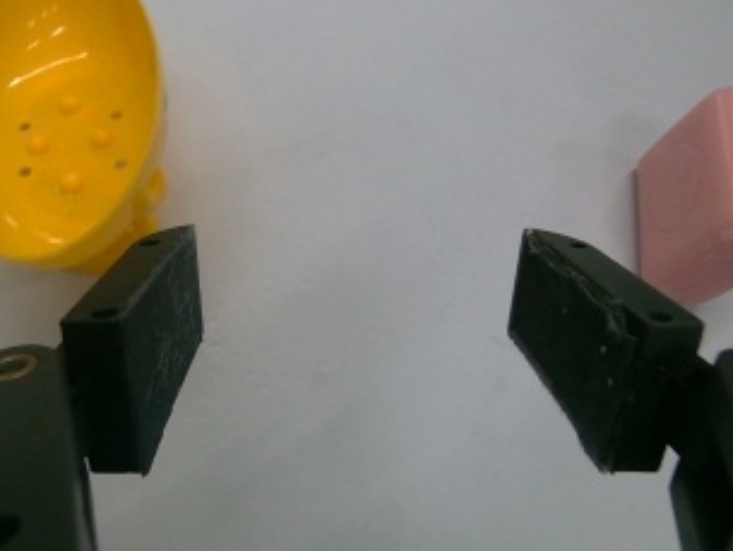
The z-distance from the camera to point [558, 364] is 9.6 cm.
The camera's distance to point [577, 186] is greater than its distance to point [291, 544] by 9.3 cm.
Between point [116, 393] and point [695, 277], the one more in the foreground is point [116, 393].
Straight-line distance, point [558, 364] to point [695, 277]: 14.6 cm.
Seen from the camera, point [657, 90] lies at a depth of 29.5 cm.
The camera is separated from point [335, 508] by 16.4 cm.
